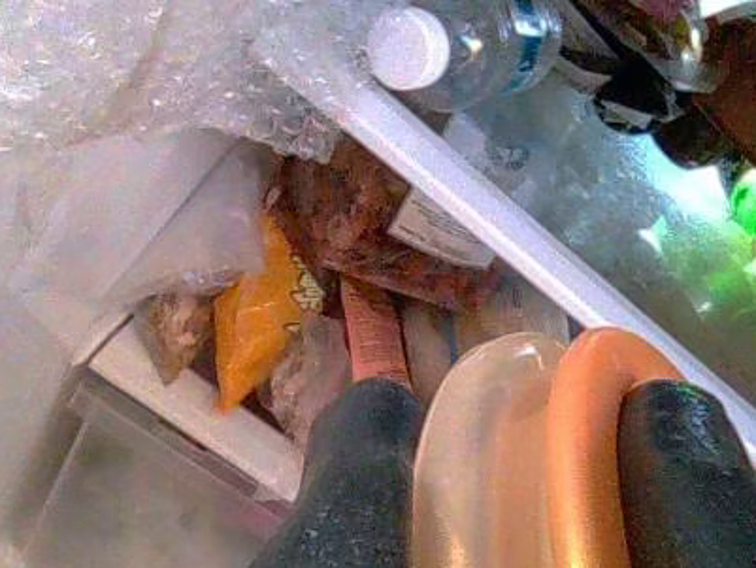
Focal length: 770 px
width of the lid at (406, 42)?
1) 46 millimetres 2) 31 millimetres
2
